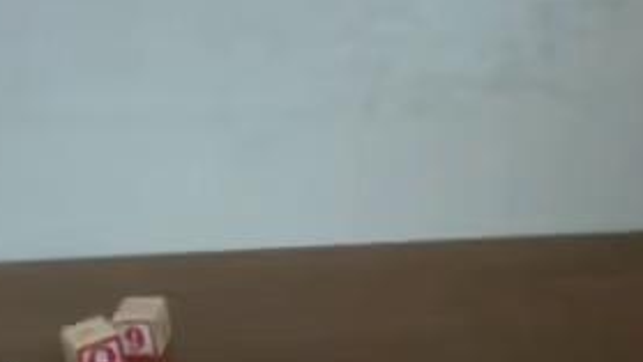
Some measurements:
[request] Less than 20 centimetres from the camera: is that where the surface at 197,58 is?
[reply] no
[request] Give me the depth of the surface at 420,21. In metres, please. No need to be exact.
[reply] 0.58
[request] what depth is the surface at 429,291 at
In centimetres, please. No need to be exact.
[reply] 56
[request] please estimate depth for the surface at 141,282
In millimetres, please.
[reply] 605
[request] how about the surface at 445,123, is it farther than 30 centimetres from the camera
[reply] yes
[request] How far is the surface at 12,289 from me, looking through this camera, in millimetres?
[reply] 614
